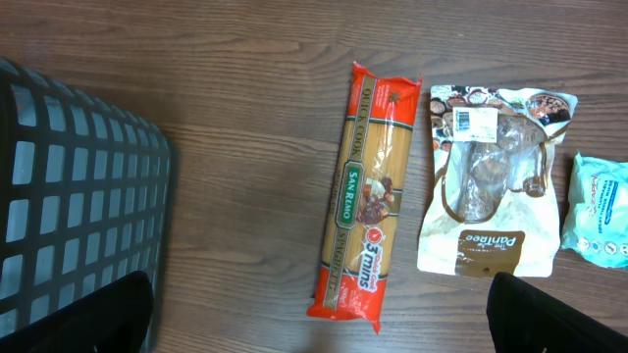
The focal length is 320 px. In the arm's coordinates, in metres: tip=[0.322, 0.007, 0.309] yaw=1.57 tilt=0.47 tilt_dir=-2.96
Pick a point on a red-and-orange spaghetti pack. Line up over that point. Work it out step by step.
Red-and-orange spaghetti pack: pixel (367, 191)
Spot straight below the gripper: (336, 206)
Offset right in the image ≈ 0.036 m
Offset up in the image ≈ 0.018 m
Image right, in the arm's axes = (cos(yaw), sin(yaw)) = (cos(1.57), sin(1.57)) = (0.001, 1.000)
Image up, in the arm's axes = (-sin(yaw), cos(yaw)) = (-1.000, 0.001)
Move = offset right * image right + offset up * image up = 0.036 * (0.001, 1.000) + 0.018 * (-1.000, 0.001) = (-0.018, 0.036) m
Goal = tip + move = (0.322, 0.007) + (-0.018, 0.036) = (0.304, 0.043) m
Length of the move = sqrt((-0.018)^2 + 0.036^2) = 0.040 m
Already lined up (within 0.02 m)? 0.040 >= 0.02, so no
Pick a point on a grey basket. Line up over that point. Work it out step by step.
Grey basket: pixel (88, 157)
Spot straight below the gripper: (336, 206)
Offset right in the image ≈ -0.190 m
Offset up in the image ≈ 0.048 m
Image right, in the arm's axes = (cos(yaw), sin(yaw)) = (cos(1.57), sin(1.57)) = (0.001, 1.000)
Image up, in the arm's axes = (-sin(yaw), cos(yaw)) = (-1.000, 0.001)
Move = offset right * image right + offset up * image up = -0.190 * (0.001, 1.000) + 0.048 * (-1.000, 0.001) = (-0.048, -0.190) m
Goal = tip + move = (0.322, 0.007) + (-0.048, -0.190) = (0.274, -0.183) m
Length of the move = sqrt((-0.048)^2 + (-0.190)^2) = 0.196 m
Already lined up (within 0.02 m)? 0.196 >= 0.02, so no
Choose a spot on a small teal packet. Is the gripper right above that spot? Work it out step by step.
Small teal packet: pixel (596, 221)
Spot straight below the gripper: (336, 206)
Offset right in the image ≈ 0.292 m
Offset up in the image ≈ -0.012 m
Image right, in the arm's axes = (cos(yaw), sin(yaw)) = (cos(1.57), sin(1.57)) = (0.001, 1.000)
Image up, in the arm's axes = (-sin(yaw), cos(yaw)) = (-1.000, 0.001)
Move = offset right * image right + offset up * image up = 0.292 * (0.001, 1.000) + (-0.012) * (-1.000, 0.001) = (0.012, 0.292) m
Goal = tip + move = (0.322, 0.007) + (0.012, 0.292) = (0.334, 0.299) m
Length of the move = sqrt(0.012^2 + 0.292^2) = 0.292 m
Lined up (within 0.02 m)? 0.292 >= 0.02, so no
